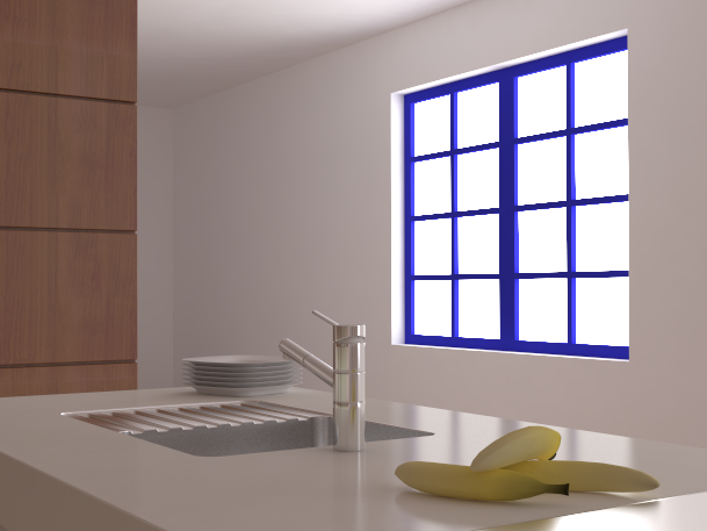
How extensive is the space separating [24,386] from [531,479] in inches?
88.3

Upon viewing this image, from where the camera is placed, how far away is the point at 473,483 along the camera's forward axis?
1054mm

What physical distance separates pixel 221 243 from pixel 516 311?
10.1 ft

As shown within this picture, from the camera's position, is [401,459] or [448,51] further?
[448,51]

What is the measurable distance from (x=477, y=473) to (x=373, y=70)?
203 inches

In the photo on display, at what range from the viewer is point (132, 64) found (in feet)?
10.5

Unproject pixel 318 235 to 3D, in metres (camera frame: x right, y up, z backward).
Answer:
(-0.22, 0.19, -6.52)

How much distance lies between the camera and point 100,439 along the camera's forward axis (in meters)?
1.50

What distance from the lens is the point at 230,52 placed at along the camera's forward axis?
641 cm

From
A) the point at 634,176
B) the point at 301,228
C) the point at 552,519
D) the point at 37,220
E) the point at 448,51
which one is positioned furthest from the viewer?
the point at 301,228

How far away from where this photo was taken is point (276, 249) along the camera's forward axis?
274 inches

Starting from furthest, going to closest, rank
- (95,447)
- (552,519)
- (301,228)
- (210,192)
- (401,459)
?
(210,192)
(301,228)
(95,447)
(401,459)
(552,519)

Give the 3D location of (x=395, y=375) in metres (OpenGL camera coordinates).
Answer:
(0.24, -0.62, -5.82)

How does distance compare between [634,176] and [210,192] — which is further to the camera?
[210,192]

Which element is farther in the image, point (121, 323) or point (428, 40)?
point (428, 40)

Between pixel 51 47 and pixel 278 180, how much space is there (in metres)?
3.92

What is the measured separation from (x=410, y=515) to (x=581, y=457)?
1.40 feet

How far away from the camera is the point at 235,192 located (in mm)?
7463

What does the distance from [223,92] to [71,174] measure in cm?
467

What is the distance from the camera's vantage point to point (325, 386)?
6.43 meters

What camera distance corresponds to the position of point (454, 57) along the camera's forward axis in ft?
17.8

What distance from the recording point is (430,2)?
5341mm

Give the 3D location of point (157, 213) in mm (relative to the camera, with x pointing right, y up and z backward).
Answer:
(-1586, 422, -8284)
